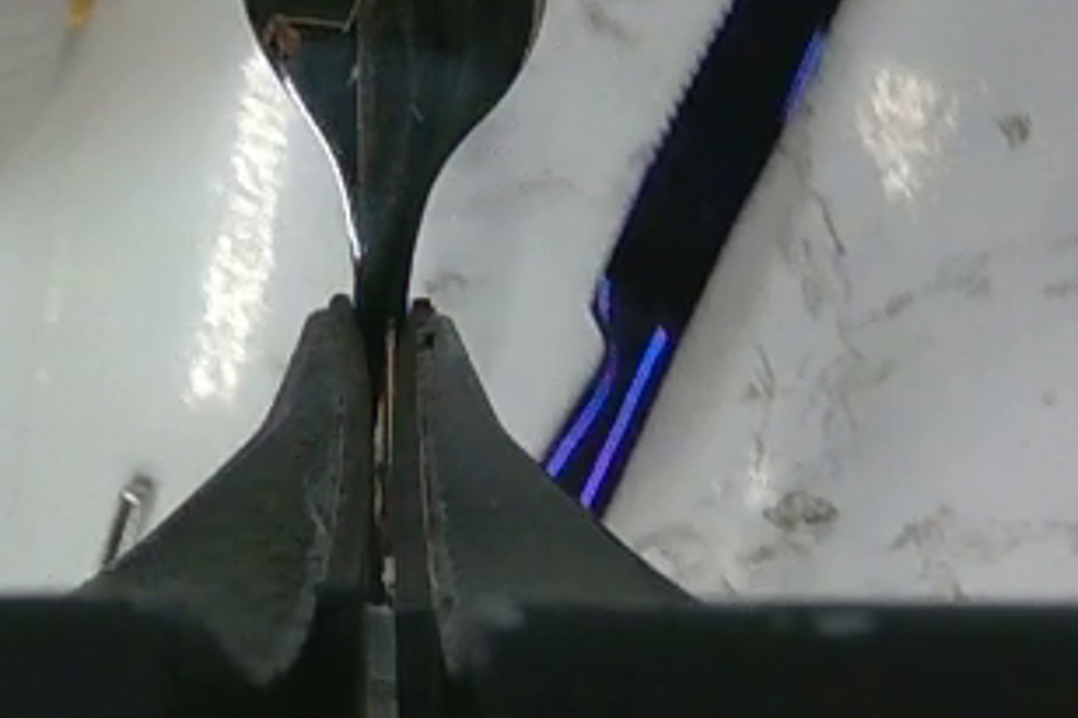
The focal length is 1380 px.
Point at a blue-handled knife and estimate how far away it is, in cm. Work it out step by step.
Pixel: (768, 47)
Endpoints: (692, 83), (783, 127)
Size in the image = √((783 - 692)² + (127 - 83)²) = 101 px
Real size ≈ 1.8 cm
Distance = focal length · real size / size in the image = 1380 · 1.8 / 101 = 24.6 cm
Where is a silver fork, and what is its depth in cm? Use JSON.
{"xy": [393, 50], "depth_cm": 12.4}
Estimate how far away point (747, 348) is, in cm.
25.6
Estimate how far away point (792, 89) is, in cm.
24.0
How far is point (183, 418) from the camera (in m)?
0.291
